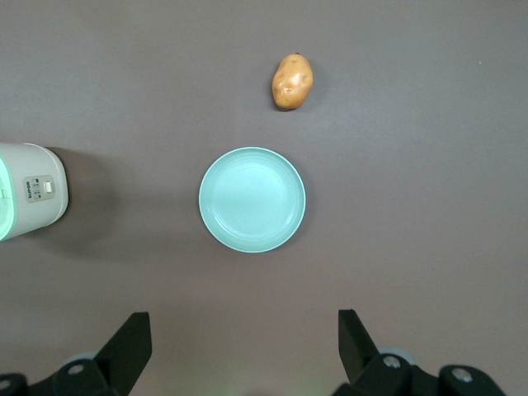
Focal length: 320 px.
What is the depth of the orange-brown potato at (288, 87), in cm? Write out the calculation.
Actual size ≈ 9.4 cm
Edge pixels: (279, 107), (305, 56)
Apparent size = √((305 - 279)² + (107 - 56)²) = 57 px
Distance = focal length · actual size / apparent size = 320 · 9.4 / 57 = 52.8 cm
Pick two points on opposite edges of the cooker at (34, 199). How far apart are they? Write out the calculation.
Actual size ≈ 15.1 cm
Edge pixels: (34, 144), (34, 229)
Apparent size = 229 - 144 = 85 px
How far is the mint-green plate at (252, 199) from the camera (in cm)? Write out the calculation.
Actual size ≈ 19.8 cm
Edge pixels: (199, 200), (305, 200)
Apparent size = 305 - 199 = 106 px
Distance = focal length · actual size / apparent size = 320 · 19.8 / 106 = 59.8 cm
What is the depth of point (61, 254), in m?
0.643
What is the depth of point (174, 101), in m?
0.592
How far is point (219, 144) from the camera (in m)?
0.600
